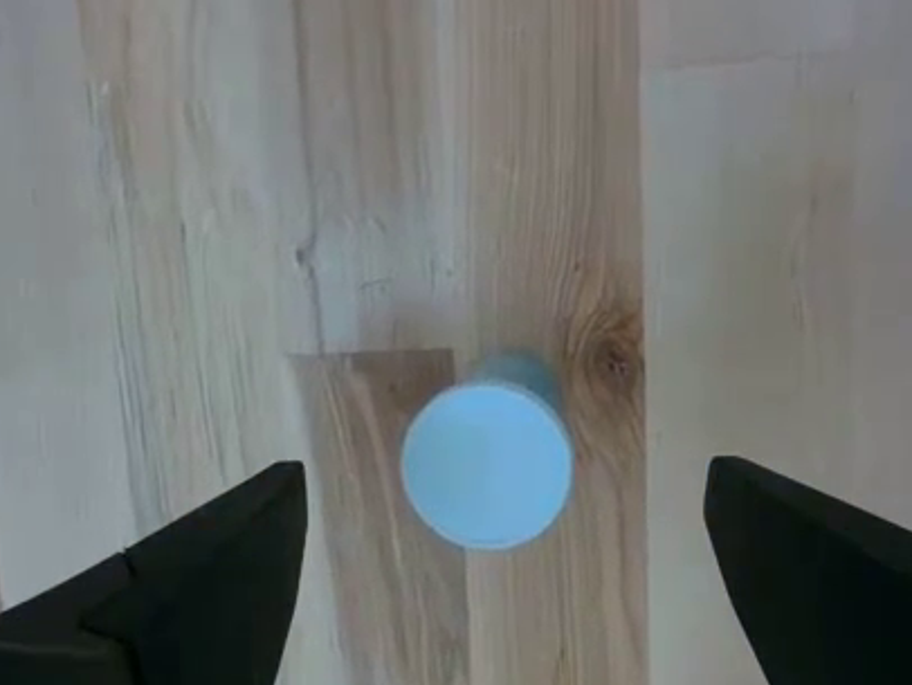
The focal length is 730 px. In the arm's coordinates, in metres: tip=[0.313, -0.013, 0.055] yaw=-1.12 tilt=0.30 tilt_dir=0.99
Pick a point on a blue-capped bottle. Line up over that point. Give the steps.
Blue-capped bottle: at (488, 466)
Where the gripper would land: (506, 492)
Error right in the image ≈ -0.002 m
Error up in the image ≈ 0.004 m
Image right, in the arm's axes = (cos(yaw), sin(yaw)) = (cos(-1.12), sin(-1.12)) = (0.436, -0.900)
Image up, in the arm's axes = (-sin(yaw), cos(yaw)) = (0.900, 0.436)
Move = error right × image right + error up × image up = -0.002 × (0.436, -0.900) + 0.004 × (0.900, 0.436) = (0.003, 0.004) m
Target = tip + move = (0.313, -0.013) + (0.003, 0.004) = (0.316, -0.009) m
Length of the move = √(0.003² + 0.004²) = 0.005 m
Lined up already (within 0.02 m)? 0.005 < 0.02, so yes
